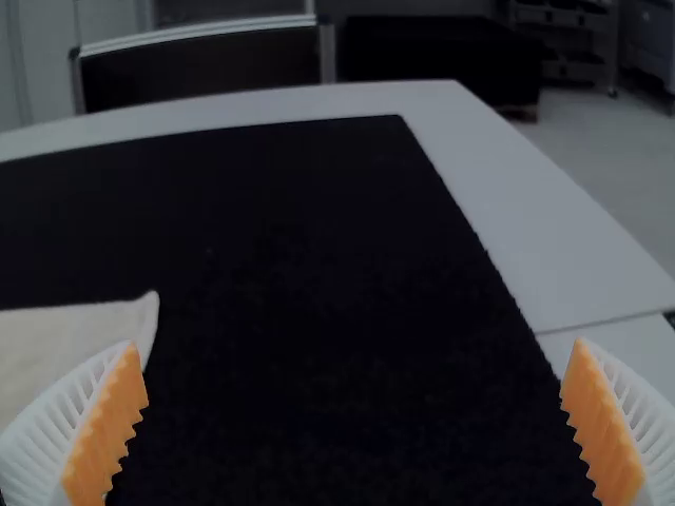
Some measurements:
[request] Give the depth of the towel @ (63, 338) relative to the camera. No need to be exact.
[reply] 41 cm
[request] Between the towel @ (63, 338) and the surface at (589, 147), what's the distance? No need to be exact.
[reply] 309 cm
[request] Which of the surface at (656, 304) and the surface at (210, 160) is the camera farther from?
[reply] the surface at (210, 160)
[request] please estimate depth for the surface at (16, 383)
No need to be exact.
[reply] 36 cm
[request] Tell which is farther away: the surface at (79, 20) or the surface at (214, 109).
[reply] the surface at (79, 20)
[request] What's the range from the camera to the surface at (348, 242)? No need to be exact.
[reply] 54 cm
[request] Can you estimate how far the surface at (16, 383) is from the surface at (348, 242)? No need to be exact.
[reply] 32 cm
